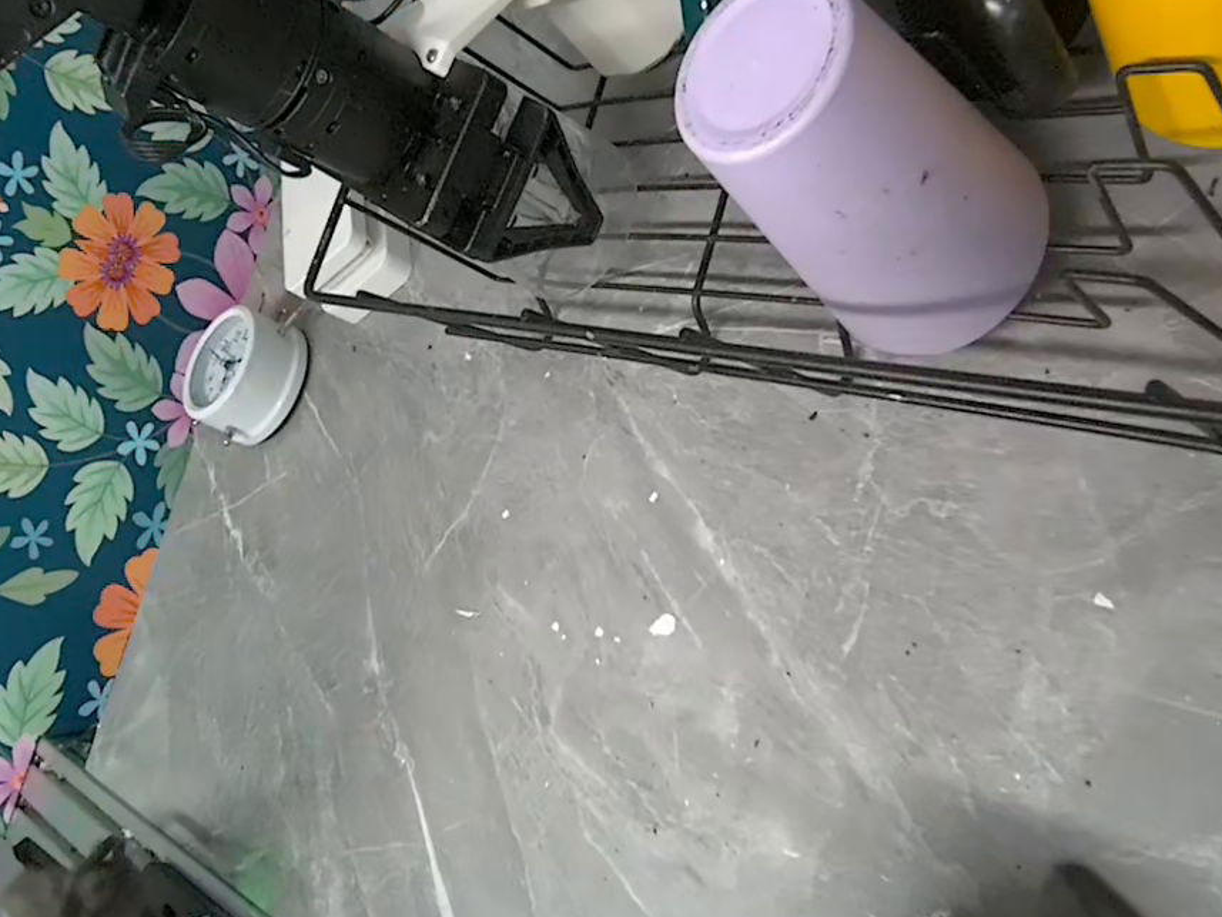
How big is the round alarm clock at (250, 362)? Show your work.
True size ≈ 7.9 cm
Edge pixels: (217, 429), (272, 321)
Apparent size = √((272 − 217)² + (429 − 321)²) = 121 px
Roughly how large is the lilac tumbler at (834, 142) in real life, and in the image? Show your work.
True size ≈ 14.3 cm
Edge pixels: (709, 17), (1006, 314)
Apparent size = √((1006 − 709)² + (314 − 17)²) = 420 px
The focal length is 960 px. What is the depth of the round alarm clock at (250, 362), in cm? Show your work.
Depth = focal length × true size ÷ apparent size = 960 × 7.9 ÷ 121 = 62.7 cm
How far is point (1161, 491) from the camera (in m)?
0.319
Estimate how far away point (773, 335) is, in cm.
43.6
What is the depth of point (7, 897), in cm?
40.5
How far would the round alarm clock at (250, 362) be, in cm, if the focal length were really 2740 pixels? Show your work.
Depth = focal length × true size ÷ apparent size = 2740 × 7.9 ÷ 121 = 178.9 cm
